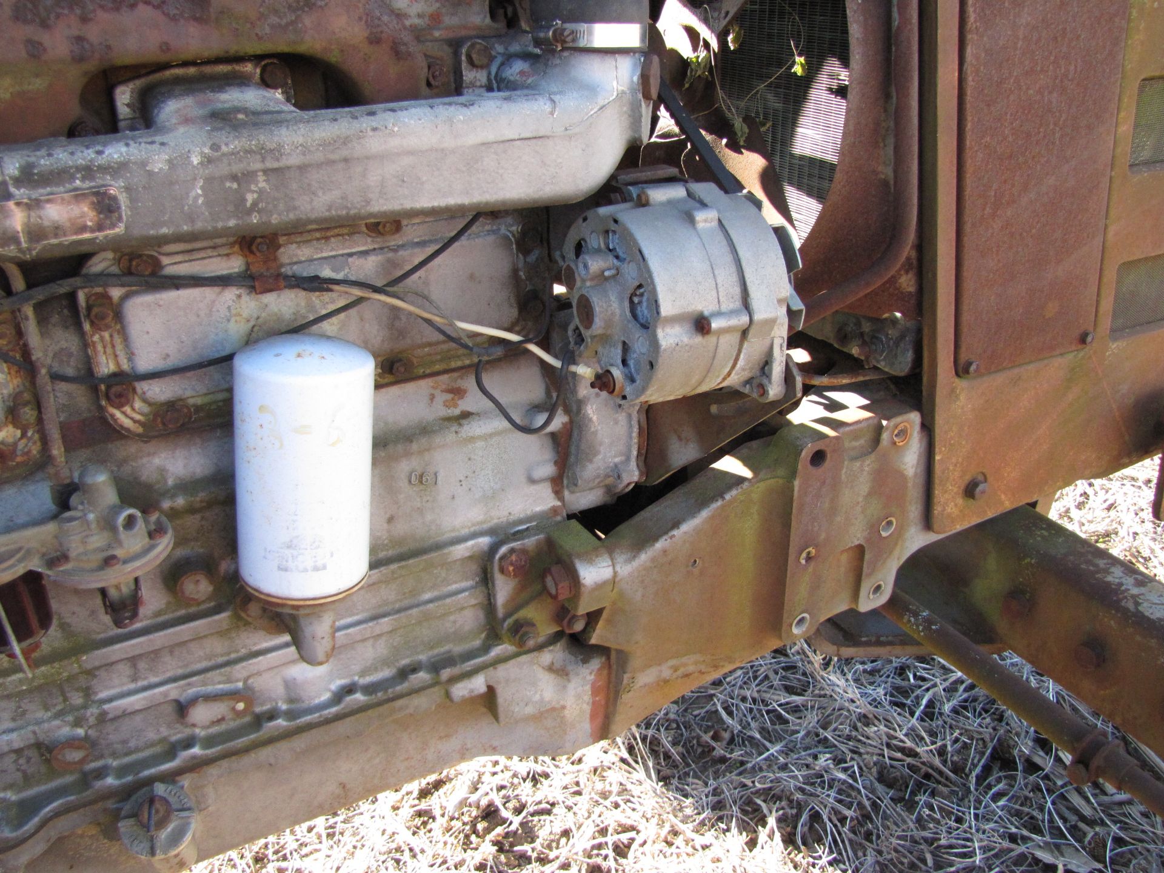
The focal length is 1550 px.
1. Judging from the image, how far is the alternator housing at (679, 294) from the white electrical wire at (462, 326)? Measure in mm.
About 157 millimeters
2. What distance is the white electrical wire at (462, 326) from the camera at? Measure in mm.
About 1084 millimeters
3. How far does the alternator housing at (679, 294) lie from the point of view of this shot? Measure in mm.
About 1035 millimeters
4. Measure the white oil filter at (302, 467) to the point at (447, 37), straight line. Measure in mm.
About 309 millimeters
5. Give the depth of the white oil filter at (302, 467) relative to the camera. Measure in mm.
About 1001 millimeters
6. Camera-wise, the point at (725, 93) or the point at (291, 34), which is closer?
The point at (291, 34)
